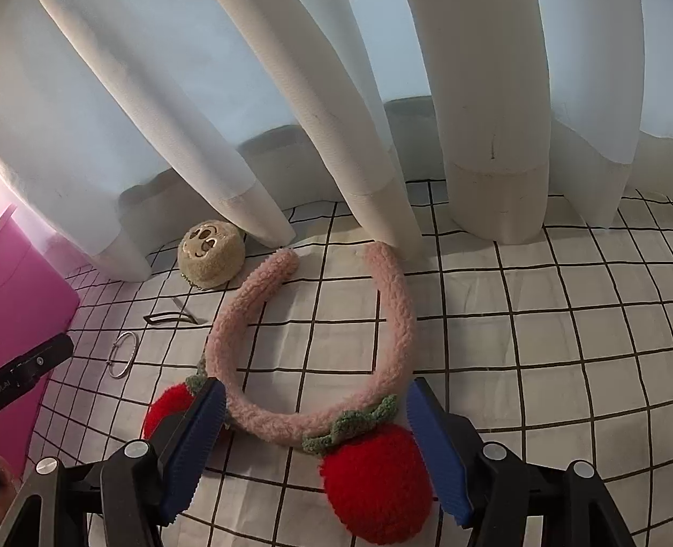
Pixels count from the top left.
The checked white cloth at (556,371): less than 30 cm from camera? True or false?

True

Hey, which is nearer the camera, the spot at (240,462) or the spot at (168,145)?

The spot at (240,462)

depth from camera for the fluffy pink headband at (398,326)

19.2 cm

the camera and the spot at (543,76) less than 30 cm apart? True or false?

True

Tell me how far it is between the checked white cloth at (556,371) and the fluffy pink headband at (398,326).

10.7 cm

